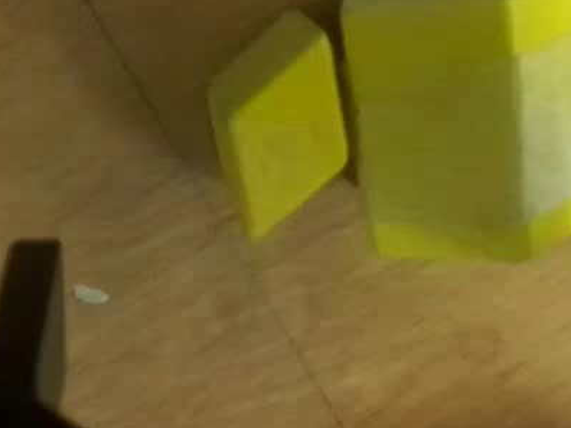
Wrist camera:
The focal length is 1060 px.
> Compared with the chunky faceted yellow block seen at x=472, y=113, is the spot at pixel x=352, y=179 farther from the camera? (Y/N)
Y
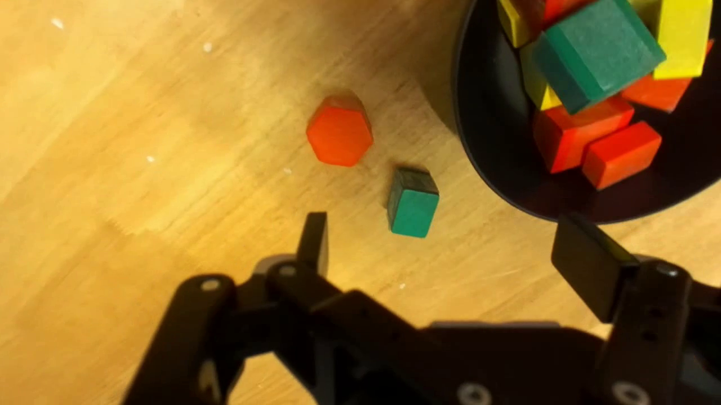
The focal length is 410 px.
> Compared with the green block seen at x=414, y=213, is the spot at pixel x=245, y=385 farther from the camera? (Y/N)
Y
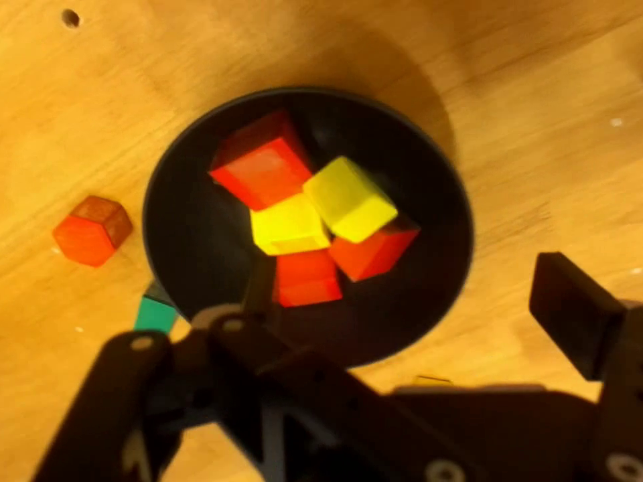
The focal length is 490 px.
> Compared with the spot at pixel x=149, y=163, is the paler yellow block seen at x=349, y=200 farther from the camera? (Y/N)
N
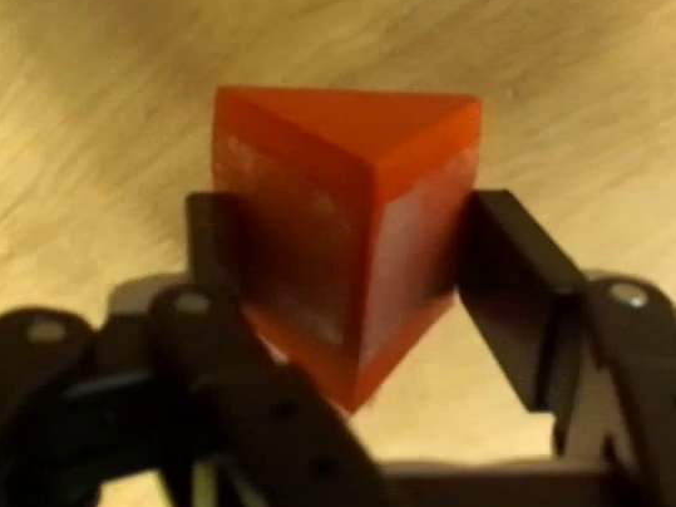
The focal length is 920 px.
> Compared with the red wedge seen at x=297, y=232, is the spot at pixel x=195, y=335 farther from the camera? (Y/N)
N
